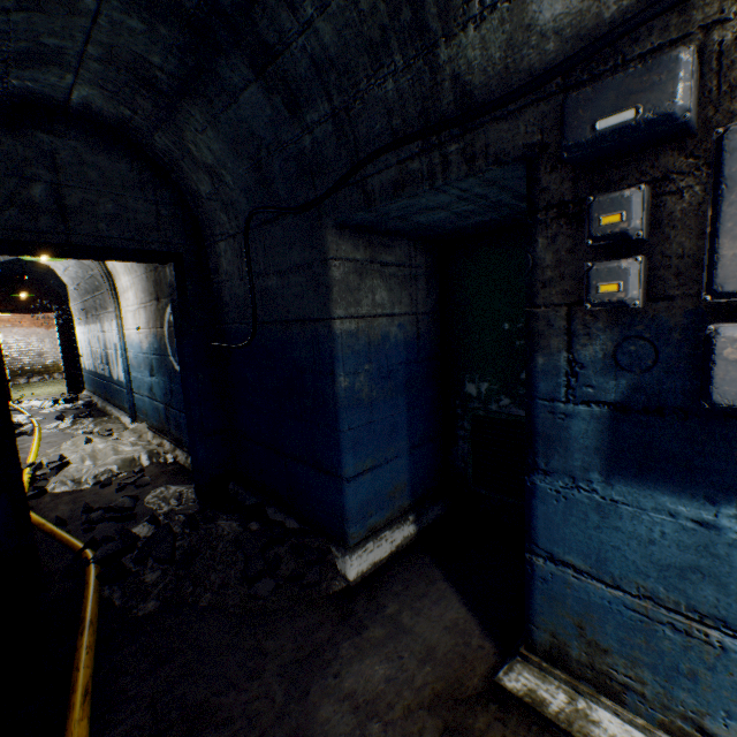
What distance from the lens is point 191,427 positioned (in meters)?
3.21

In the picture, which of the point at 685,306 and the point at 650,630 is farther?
the point at 650,630

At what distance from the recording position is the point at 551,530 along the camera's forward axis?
140 cm

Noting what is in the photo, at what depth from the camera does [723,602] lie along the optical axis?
3.52 feet

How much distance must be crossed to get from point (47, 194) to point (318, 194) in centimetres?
190

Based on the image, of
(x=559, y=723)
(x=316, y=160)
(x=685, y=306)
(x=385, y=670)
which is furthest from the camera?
(x=316, y=160)

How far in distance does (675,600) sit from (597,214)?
1.21 m

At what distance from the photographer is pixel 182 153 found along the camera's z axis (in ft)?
8.75

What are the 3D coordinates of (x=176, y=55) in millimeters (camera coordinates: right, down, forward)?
(-1009, -1645, 1938)

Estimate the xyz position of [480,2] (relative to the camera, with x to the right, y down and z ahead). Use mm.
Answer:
(371, -1208, 1218)

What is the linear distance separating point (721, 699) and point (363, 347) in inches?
77.5

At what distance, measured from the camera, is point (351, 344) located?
2227 mm

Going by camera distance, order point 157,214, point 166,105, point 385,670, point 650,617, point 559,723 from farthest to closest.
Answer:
point 157,214, point 166,105, point 385,670, point 559,723, point 650,617

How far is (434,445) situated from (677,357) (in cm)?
198

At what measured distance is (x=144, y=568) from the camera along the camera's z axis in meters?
2.35

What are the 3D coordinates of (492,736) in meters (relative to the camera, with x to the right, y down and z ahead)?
(0.47, 1.39, 1.39)

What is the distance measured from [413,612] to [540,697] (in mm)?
691

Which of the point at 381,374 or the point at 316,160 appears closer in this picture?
the point at 316,160

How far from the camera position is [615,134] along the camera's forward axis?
976 mm

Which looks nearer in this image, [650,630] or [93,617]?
[650,630]

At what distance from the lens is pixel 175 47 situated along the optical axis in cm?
189

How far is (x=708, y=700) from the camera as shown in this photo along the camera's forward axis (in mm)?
1130

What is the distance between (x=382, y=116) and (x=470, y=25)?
0.47 meters
